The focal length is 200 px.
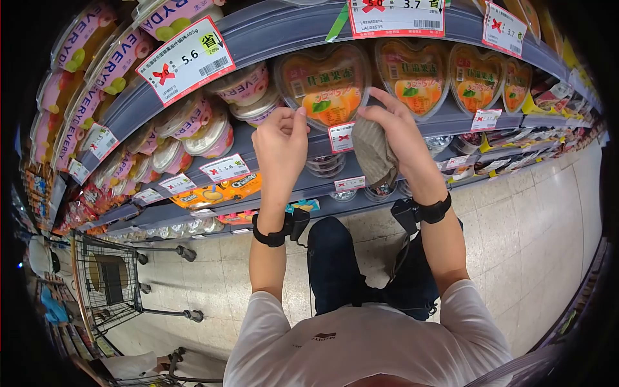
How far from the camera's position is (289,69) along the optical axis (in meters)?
0.270

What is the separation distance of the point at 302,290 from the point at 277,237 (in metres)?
0.757

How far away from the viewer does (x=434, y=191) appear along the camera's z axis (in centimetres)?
26.1

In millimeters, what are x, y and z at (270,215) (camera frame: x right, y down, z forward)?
(-67, 37, 306)

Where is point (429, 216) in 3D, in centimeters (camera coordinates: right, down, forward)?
(19.4, 4.1, 28.8)

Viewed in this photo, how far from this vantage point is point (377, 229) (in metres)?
0.963

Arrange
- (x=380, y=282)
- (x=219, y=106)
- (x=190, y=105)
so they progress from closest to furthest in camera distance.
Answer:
(x=190, y=105) → (x=219, y=106) → (x=380, y=282)

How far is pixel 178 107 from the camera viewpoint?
0.783ft

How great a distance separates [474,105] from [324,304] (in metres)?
0.707

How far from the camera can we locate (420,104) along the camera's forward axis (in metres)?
0.303

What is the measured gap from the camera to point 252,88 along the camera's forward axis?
25.9cm

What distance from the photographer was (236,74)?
0.229 metres

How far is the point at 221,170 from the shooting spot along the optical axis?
15.08 inches

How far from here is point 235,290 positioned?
100.4cm

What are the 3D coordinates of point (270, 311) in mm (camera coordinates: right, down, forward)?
(-81, 224, 319)

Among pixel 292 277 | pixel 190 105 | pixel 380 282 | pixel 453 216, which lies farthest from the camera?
pixel 292 277

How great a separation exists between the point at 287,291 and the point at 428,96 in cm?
103.1

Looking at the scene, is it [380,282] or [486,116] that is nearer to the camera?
[486,116]

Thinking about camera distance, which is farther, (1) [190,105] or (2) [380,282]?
(2) [380,282]

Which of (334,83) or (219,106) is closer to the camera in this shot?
(334,83)

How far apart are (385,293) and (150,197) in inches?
31.36

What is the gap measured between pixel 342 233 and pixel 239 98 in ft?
1.934

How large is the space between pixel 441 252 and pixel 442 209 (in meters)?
0.094
